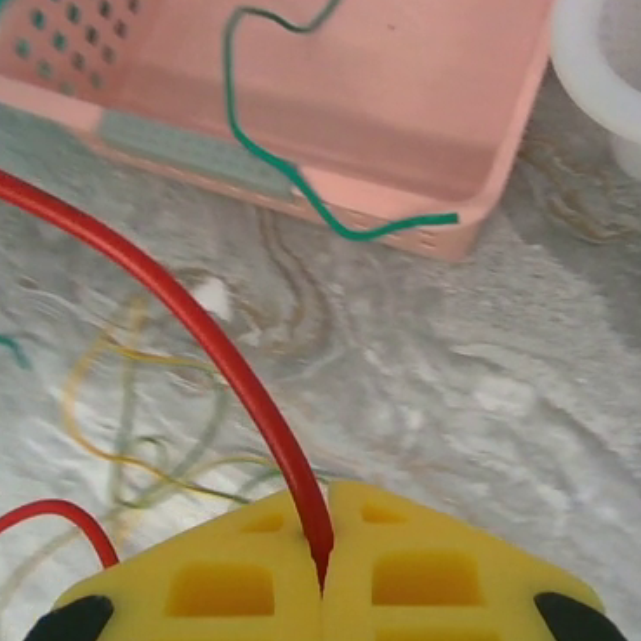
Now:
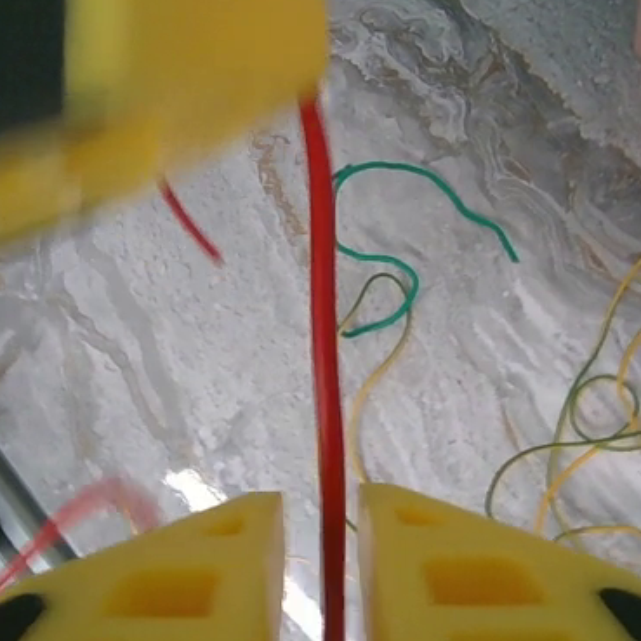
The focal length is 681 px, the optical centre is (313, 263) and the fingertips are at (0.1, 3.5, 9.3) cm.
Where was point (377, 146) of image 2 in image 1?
out of view
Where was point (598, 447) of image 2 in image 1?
[146, 505]
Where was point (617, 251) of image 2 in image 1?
[123, 324]
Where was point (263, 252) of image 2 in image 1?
out of view
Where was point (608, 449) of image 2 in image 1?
[155, 503]
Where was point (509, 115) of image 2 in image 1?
[11, 237]
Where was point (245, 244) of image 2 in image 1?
out of view
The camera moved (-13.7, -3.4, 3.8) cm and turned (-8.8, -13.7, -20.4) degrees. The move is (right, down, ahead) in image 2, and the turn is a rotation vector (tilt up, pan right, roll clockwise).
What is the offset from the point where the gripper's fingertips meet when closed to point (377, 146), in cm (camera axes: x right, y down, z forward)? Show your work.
In image 1: out of view, so can't triangulate
Depth ≈ 33.0 cm
Right of the camera = (x − centre x) × depth / focal length = (377 − 313) × 33.0 / 681 = 3.1 cm
Down from the camera = (y − centre y) × depth / focal length = (146 − 263) × 33.0 / 681 = -5.7 cm
Offset = (right, down, depth) − fingertips = (3.1, -5.7, 33.0) − (0.1, 3.5, 9.3) = (3.0, -9.2, 23.7) cm
Between the fingers? no
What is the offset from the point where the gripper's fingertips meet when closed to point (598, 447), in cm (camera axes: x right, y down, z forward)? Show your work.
In image 1: (146, 505)
Lens distortion: small
With the camera's turn undone = (146, 505) rotated by (8.8, 13.7, 20.4) degrees = (262, 348)
Parallax in x = 262 − 598 = -336 px
Pixels from centre = 262 − 313 = -51 px
Depth = (focal length × move right − pixels from centre × move ahead) / parallax = (681 × (-13.7) − (-51) × 3.8) / (-336) = (-9329.7 − (-193.8)) / (-336) = -9135.9 / (-336) = 27.2 cm
Right of the camera = (x − centre x) × depth / focal length = (598 − 313) × 27.2 / 681 = 11.4 cm
Down from the camera = (y − centre y) × depth / focal length = (447 − 263) × 27.2 / 681 = 7.3 cm
Offset = (right, down, depth) − fingertips = (11.4, 7.3, 27.2) − (0.1, 3.5, 9.3) = (11.3, 3.8, 17.9) cm
Between the fingers? no
